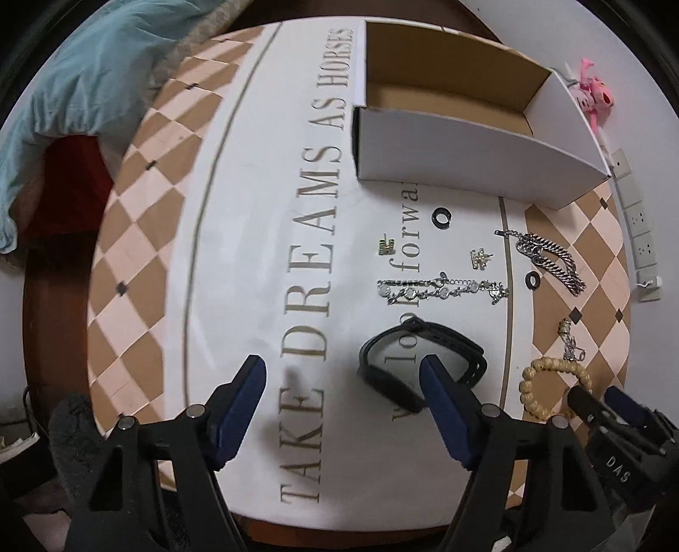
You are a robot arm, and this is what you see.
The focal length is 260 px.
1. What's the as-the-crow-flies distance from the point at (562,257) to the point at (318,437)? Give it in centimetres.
22.8 centimetres
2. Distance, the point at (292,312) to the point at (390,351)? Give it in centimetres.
6.4 centimetres
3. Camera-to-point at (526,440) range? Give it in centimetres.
5.7 centimetres
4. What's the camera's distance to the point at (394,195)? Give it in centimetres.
16.5 centimetres
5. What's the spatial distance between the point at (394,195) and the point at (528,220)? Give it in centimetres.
11.0 centimetres
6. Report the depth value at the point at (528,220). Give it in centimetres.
15.9 centimetres
